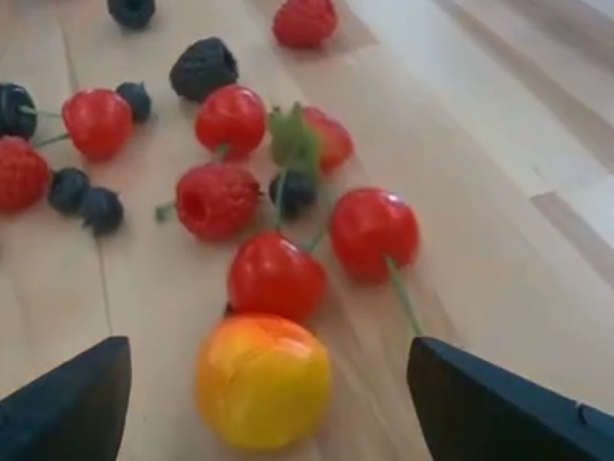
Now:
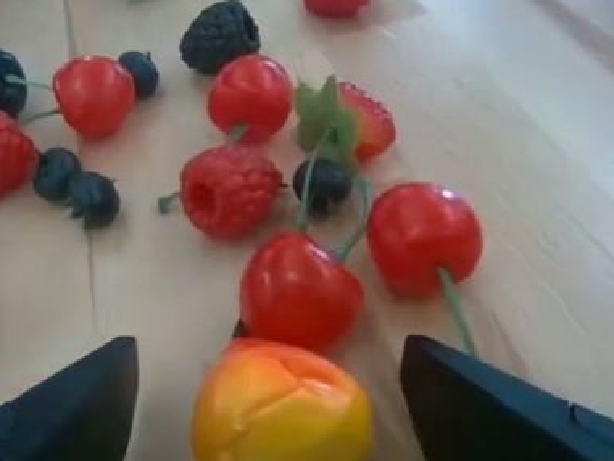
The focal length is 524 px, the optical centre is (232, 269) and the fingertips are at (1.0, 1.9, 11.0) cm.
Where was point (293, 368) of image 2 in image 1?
[271, 332]
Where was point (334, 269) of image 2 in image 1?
[302, 259]
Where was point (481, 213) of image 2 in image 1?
[423, 211]
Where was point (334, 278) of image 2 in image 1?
[302, 265]
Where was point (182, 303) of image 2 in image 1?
[179, 293]
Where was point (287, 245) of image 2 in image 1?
[265, 242]
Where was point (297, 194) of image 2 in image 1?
[272, 200]
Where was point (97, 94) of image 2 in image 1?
[100, 121]
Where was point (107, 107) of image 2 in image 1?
[109, 132]
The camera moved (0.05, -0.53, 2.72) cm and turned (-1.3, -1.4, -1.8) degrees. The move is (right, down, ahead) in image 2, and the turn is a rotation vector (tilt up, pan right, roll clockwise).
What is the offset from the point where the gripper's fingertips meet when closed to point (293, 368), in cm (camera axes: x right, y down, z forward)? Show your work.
In image 1: (271, 332)
Lens distortion: small
Corrected for the turn = (271, 332) rotated by (1.3, 1.4, 1.8) degrees = (282, 321)
Disparity in y = 321 - 368 = -47 px
Pixels from centre = 321 - 269 = 52 px
Depth = (focal length · move down - pixels from centre · move ahead) / disparity = (524 · (-0.53) - 52 · 2.72) / (-47) = (-277.72 - 141.44) / (-47) = -419.16 / (-47) = 8.9 cm
Right of the camera = (x - centre x) · depth / focal length = (293 - 232) · 8.9 / 524 = 1.0 cm
Down from the camera = (y - centre y) · depth / focal length = (368 - 269) · 8.9 / 524 = 1.7 cm
Offset = (right, down, depth) - fingertips = (1.0, 1.7, 8.9) - (1.0, 1.9, 11.0) = (0.0, -0.2, -2.1) cm
If I closed now, would that point be between the fingertips? yes
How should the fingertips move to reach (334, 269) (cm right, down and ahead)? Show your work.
In image 1: (302, 259)
Lens distortion: small
Corrected for the turn = (302, 259) rotated by (1.3, 1.4, 1.8) degrees = (316, 249)
Disparity in y = 249 - 269 = -20 px
Pixels from centre = 249 - 269 = -20 px
Depth = (focal length · move down - pixels from centre · move ahead) / disparity = (524 · (-0.53) - (-20) · 2.72) / (-20) = (-277.72 - (-54.4)) / (-20) = -223.32 / (-20) = 11.2 cm
Right of the camera = (x - centre x) · depth / focal length = (334 - 232) · 11.2 / 524 = 2.2 cm
Down from the camera = (y - centre y) · depth / focal length = (269 - 269) · 11.2 / 524 = 0.0 cm
Offset = (right, down, depth) - fingertips = (2.2, 0.0, 11.2) - (1.0, 1.9, 11.0) = (1.2, -1.9, 0.2) cm
If I closed now, would that point be between the fingertips? maybe
